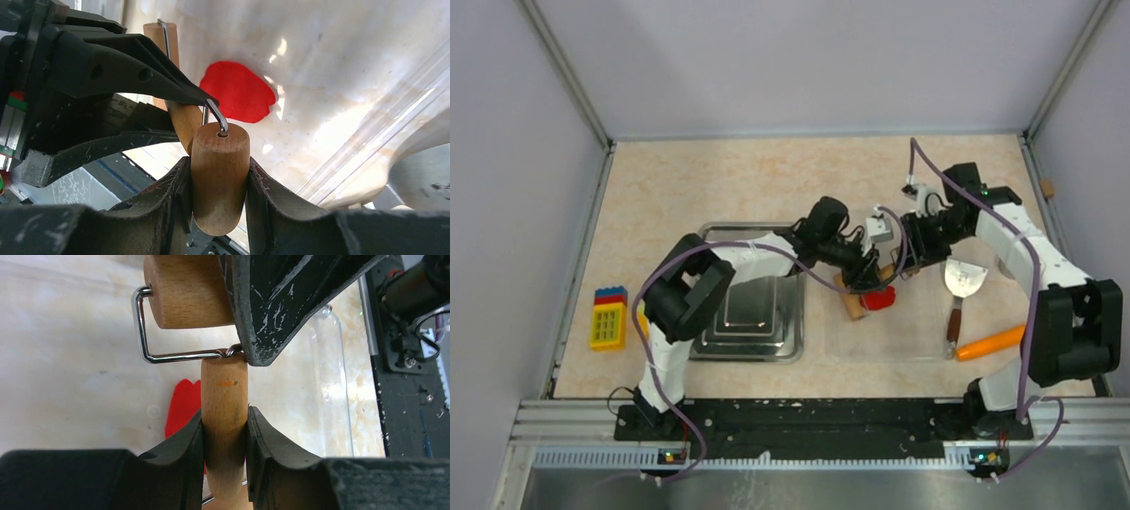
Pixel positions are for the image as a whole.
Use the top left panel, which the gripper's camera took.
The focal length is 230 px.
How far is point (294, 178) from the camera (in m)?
0.26
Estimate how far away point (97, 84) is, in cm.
9.8
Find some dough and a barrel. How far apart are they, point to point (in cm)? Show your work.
Dough: at (238, 91), depth: about 24.2 cm
Barrel: at (220, 143), depth: about 10.4 cm
Offset in the image plane: about 4.9 cm
Depth offset = 24.2 - 10.4 = 13.8 cm
Straight-line distance = sqrt(offset in the image plane^2 + depth offset^2) = sqrt(4.9^2 + 13.8^2) = 14.6 cm
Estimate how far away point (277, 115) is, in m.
0.24
